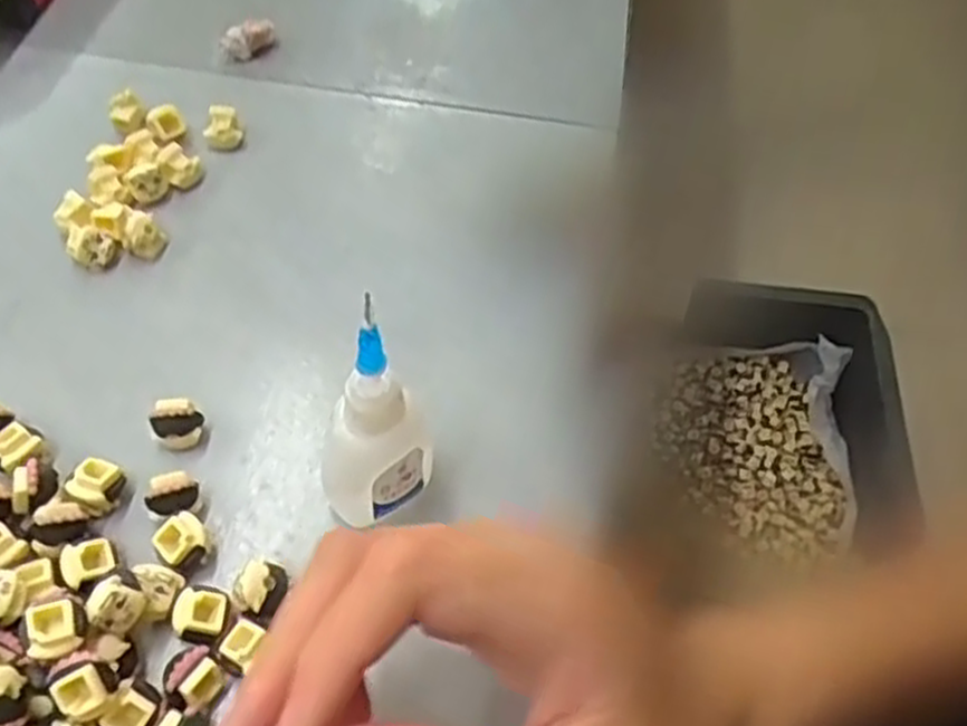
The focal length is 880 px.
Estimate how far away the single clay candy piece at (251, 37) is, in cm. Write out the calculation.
Edge pixels: (223, 51), (274, 25)
Physical span ≈ 2.6 cm
Apparent span = sqrt((274 - 223)^2 + (51 - 25)^2) = 57 px
Distance = focal length * physical span / apparent span = 880 * 2.6 / 57 = 40.1 cm
